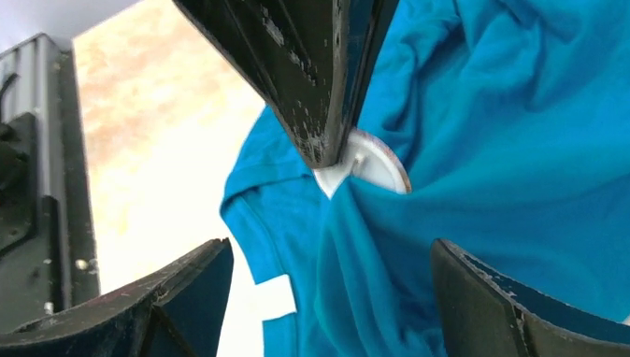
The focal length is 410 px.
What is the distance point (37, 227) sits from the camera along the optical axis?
14.64 inches

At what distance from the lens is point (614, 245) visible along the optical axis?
207 mm

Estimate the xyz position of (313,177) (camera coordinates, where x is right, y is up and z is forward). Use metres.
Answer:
(0.000, 0.001, 0.304)

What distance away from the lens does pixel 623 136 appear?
0.229m

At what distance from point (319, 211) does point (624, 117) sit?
0.209 meters

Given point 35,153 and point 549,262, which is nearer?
point 549,262

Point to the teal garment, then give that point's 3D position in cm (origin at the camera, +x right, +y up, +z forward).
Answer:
(551, 125), at (15.9, 3.6, 26.3)

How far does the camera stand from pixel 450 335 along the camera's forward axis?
0.120 m

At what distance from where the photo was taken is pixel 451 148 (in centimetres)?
26.4

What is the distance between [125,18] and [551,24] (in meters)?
0.535

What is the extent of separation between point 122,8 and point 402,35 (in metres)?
0.508

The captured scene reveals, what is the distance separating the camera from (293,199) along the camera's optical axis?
0.299m

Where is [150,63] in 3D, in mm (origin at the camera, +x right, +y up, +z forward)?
(-190, 134, 486)

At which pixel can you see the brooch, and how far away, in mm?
(371, 163), 141 mm

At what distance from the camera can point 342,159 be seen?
0.147m

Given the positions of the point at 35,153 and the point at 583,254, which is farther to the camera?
the point at 35,153

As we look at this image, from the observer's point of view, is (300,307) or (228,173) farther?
(228,173)

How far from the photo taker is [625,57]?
266 mm

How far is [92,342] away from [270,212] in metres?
0.234
